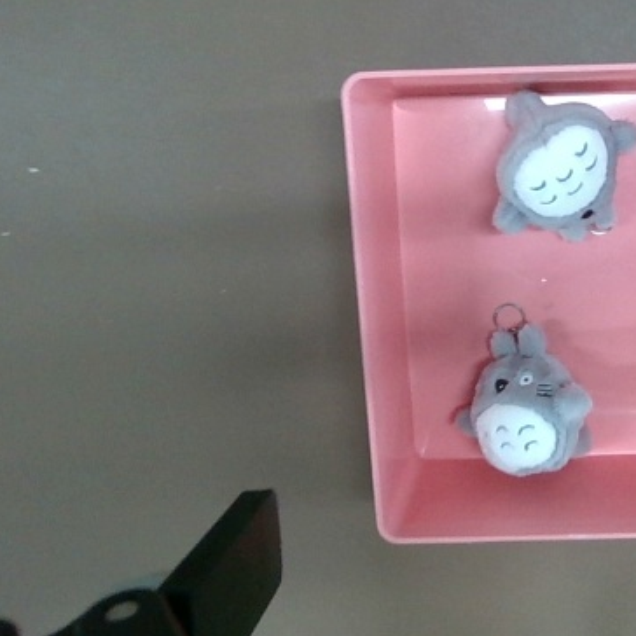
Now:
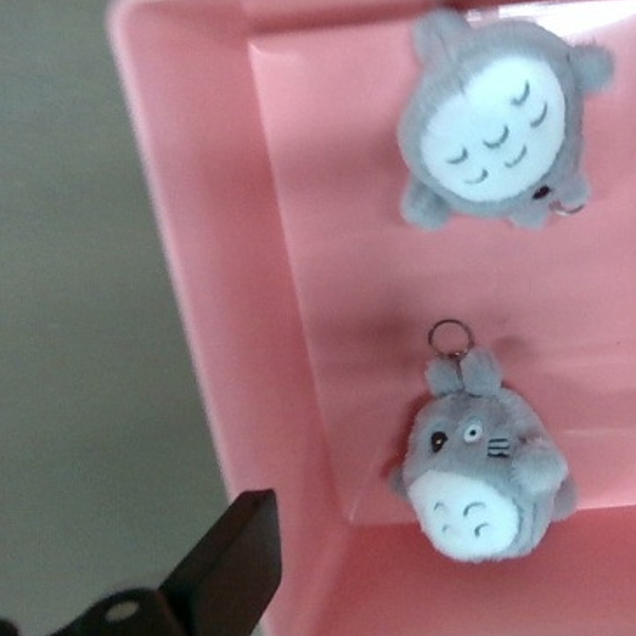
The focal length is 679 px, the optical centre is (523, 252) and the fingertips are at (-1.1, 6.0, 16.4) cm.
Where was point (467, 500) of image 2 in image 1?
[522, 423]
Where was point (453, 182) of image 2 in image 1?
[533, 202]
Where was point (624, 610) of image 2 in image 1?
[626, 513]
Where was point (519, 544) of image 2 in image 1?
[555, 459]
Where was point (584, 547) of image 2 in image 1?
[595, 476]
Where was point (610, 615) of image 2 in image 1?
[616, 515]
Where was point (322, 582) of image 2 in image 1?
[406, 489]
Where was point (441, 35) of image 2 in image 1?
[529, 109]
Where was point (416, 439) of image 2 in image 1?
[482, 386]
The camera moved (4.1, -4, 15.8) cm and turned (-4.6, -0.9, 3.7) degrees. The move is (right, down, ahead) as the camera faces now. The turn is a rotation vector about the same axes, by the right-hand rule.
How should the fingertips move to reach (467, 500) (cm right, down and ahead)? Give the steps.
Same point in image 1: (522, 423)
Lens distortion: small
Corrected for the turn = (522, 423) rotated by (4.6, 0.9, -3.7) degrees = (542, 365)
Disparity in y = 365 - 500 = -135 px
Pixels from centre = 365 - 252 = 113 px
Depth = (focal length × move down - pixels from centre × move ahead) / disparity = (679 × (-4) - 113 × 15.8) / (-135) = (-2716 - 1785.4) / (-135) = -4501.4 / (-135) = 33.3 cm
Right of the camera = (x - centre x) × depth / focal length = (467 - 523) × 33.3 / 679 = -2.7 cm
Down from the camera = (y - centre y) × depth / focal length = (500 - 252) × 33.3 / 679 = 12.2 cm
Offset = (right, down, depth) - fingertips = (-2.7, 12.2, 33.3) - (-1.1, 6.0, 16.4) = (-1.6, 6.2, 16.9) cm
Is that point where the fingertips would close? no
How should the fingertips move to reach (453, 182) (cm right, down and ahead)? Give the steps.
Same point in image 1: (533, 202)
Lens distortion: small
Corrected for the turn = (533, 202) rotated by (4.6, 0.9, -3.7) degrees = (539, 146)
Disparity in x = 539 - 453 = 86 px
Pixels from centre = 539 - 523 = 16 px
Depth = (focal length × move right - pixels from centre × move ahead) / disparity = (679 × 4.1 - 16 × 15.8) / 86 = (2783.9 - 252.8) / 86 = 2531.1 / 86 = 29.4 cm
Right of the camera = (x - centre x) × depth / focal length = (453 - 523) × 29.4 / 679 = -3.0 cm
Down from the camera = (y - centre y) × depth / focal length = (182 - 252) × 29.4 / 679 = -3.0 cm
Offset = (right, down, depth) - fingertips = (-3.0, -3.0, 29.4) - (-1.1, 6.0, 16.4) = (-1.9, -9.0, 13.0) cm
Is that point where the fingertips would close? no
